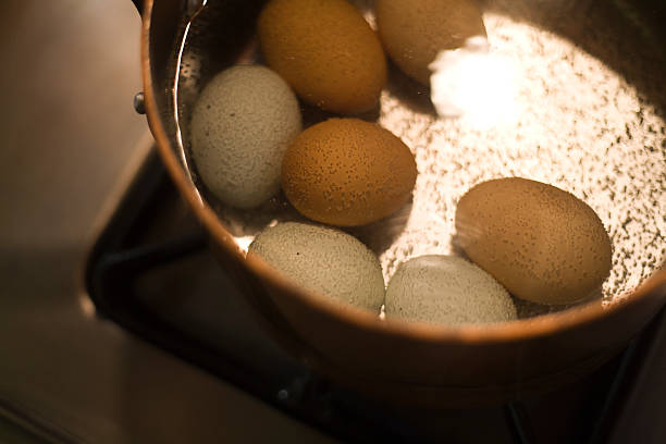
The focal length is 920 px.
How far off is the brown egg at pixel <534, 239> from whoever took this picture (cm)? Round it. It's 32cm away.
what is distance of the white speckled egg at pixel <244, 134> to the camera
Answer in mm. Somewhere near 333mm.
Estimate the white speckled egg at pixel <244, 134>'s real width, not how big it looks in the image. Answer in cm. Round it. Somewhere near 4cm.
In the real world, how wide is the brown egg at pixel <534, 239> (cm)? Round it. Something like 4cm.
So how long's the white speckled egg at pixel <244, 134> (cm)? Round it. Approximately 5cm.
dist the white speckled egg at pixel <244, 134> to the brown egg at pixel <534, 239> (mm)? 110mm
